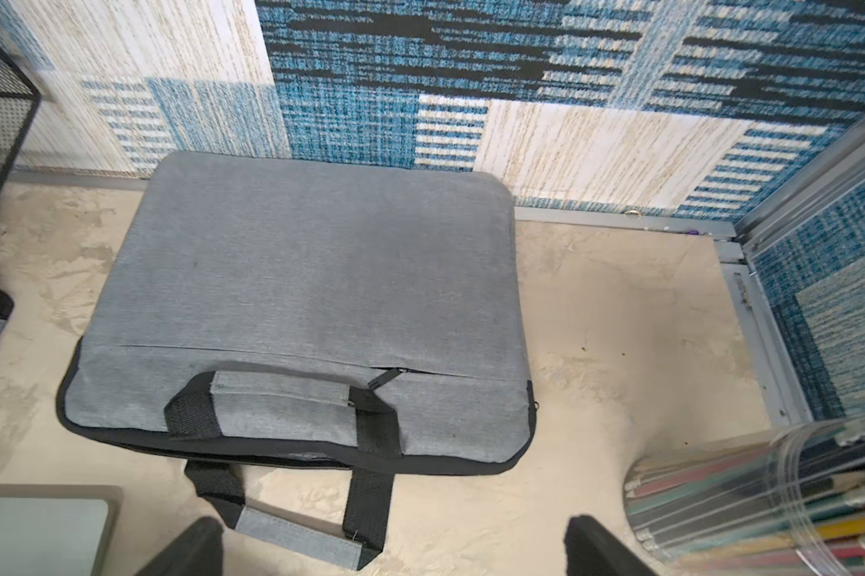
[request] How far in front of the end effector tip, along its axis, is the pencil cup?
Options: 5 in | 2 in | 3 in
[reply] 3 in
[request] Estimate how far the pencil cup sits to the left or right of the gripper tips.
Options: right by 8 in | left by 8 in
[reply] right by 8 in
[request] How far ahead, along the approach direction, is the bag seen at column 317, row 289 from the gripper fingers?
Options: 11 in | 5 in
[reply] 11 in
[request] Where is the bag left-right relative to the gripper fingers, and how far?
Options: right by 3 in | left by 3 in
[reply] left by 3 in
